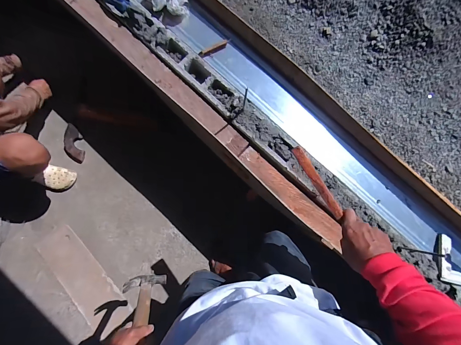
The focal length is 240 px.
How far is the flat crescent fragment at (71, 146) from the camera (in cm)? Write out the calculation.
Edges: (70, 123), (77, 163)
True span: about 20.0 cm
Span in the image = sqrt((77 - 70)^2 + (163 - 123)^2) = 41 px
Distance = focal length * true span / span in the image = 240 * 20.0 / 41 = 117.1 cm
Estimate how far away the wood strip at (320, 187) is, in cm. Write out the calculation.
Edges: (295, 147), (341, 217)
True span: about 16.5 cm
Span in the image = sqrt((341 - 295)^2 + (217 - 147)^2) = 84 px
Distance = focal length * true span / span in the image = 240 * 16.5 / 84 = 47.1 cm
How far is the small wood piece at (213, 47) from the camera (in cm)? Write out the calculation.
Edges: (199, 55), (229, 41)
True span: about 12.1 cm
Span in the image = sqrt((229 - 199)^2 + (55 - 41)^2) = 33 px
Distance = focal length * true span / span in the image = 240 * 12.1 / 33 = 88.0 cm
